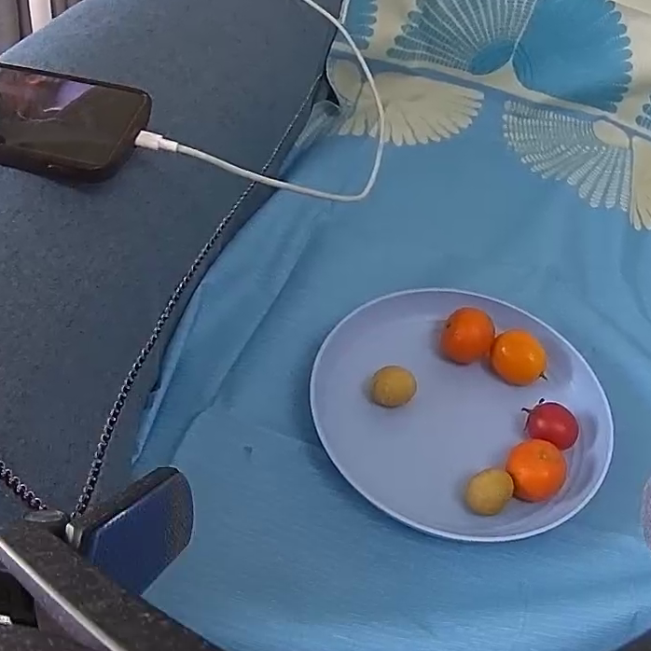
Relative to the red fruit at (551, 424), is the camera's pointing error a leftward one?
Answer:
yes
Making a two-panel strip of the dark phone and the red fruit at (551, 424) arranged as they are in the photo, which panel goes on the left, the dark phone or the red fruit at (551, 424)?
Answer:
the dark phone
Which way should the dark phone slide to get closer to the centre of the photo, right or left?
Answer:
right
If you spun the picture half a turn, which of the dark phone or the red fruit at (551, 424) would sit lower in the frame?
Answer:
the dark phone
